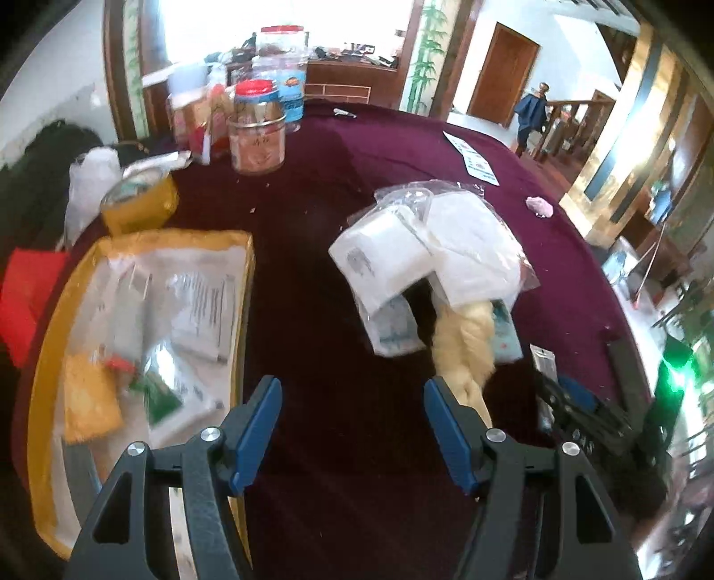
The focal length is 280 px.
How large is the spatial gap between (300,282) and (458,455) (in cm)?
20.4

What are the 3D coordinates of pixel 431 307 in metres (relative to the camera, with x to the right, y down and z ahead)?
(0.073, 0.000, 0.249)

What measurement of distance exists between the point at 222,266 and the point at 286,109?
0.359 m

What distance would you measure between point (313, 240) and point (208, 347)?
5.98 inches

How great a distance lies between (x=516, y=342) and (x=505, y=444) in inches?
7.51

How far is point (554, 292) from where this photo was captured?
0.300 meters

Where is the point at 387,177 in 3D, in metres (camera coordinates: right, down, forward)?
(0.053, -0.196, 0.380)

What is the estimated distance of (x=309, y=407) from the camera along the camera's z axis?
0.614ft

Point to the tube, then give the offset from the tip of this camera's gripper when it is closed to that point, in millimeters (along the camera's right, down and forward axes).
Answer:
(542,362), offset (196, 21, 99)

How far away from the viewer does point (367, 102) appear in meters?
0.973

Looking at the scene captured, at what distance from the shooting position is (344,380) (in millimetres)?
203

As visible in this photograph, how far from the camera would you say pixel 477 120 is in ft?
11.235

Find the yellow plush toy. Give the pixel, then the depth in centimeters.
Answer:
(464, 353), 18.2 centimeters

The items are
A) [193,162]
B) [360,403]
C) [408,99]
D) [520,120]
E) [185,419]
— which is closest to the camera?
[185,419]

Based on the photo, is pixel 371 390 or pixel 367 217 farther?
pixel 367 217

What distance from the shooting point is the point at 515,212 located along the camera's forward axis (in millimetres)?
399

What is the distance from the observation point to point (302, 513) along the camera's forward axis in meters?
0.143

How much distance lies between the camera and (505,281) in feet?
0.672

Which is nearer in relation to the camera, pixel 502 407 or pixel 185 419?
pixel 185 419
